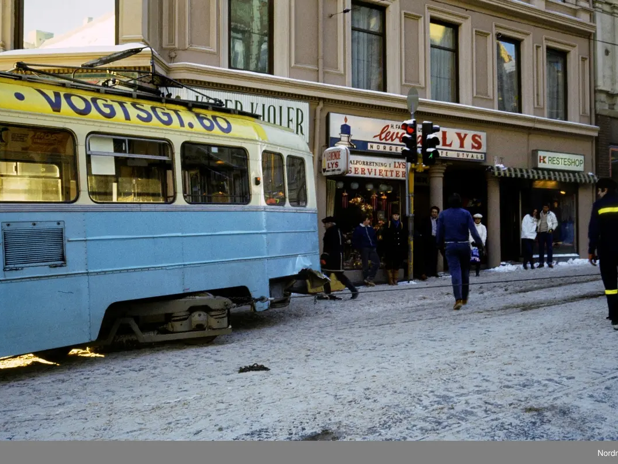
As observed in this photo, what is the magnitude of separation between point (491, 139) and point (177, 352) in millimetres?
14771

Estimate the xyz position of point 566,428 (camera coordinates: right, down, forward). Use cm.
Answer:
(178, 135, 442)

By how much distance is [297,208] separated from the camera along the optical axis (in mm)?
9956

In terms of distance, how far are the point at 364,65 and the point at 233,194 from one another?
10018mm

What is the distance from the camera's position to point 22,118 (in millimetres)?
6563

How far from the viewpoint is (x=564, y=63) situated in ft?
74.4

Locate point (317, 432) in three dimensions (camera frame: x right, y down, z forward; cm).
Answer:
(6, 140, 449)

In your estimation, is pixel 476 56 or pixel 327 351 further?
pixel 476 56

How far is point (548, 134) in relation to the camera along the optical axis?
21575 mm

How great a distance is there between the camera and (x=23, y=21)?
43.8 ft

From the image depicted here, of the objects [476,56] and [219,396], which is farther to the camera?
[476,56]

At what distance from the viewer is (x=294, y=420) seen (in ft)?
15.7

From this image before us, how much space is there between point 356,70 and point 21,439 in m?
14.3

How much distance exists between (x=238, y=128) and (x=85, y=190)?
95.2 inches

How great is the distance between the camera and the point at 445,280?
646 inches

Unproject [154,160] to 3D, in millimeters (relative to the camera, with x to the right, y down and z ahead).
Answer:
(-1839, -850, 7703)

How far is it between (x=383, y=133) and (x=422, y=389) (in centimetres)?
1225

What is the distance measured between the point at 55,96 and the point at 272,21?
9683 mm

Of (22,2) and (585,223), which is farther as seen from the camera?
(585,223)

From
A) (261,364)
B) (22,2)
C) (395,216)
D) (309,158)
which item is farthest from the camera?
(395,216)

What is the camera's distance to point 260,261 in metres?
8.95

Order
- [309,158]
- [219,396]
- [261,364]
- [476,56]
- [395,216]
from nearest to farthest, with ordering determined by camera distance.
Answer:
[219,396] → [261,364] → [309,158] → [395,216] → [476,56]

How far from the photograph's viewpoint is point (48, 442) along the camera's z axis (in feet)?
14.9
